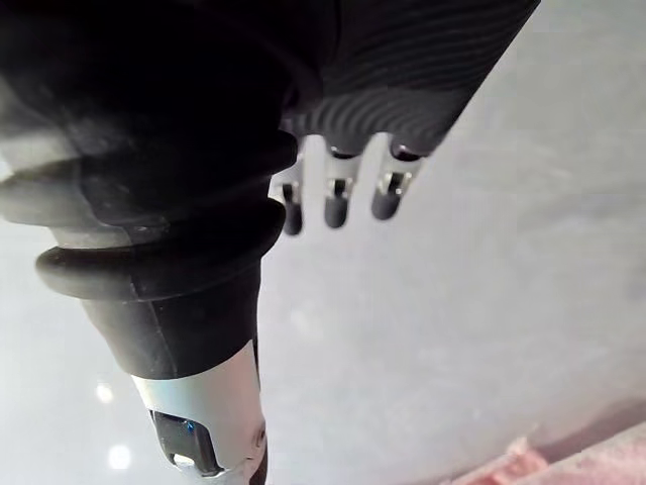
Comparing the surface at column 184, row 463 with the surface at column 642, row 223, the object at greater depth is the surface at column 642, row 223.
The surface at column 614, row 291 appears at a camera distance of 32.2 centimeters.
Measured from the camera, the surface at column 358, row 292 is 38.0 centimeters away.
Taking depth into account, the surface at column 358, row 292 and the surface at column 184, row 463 are 30.5 centimeters apart.
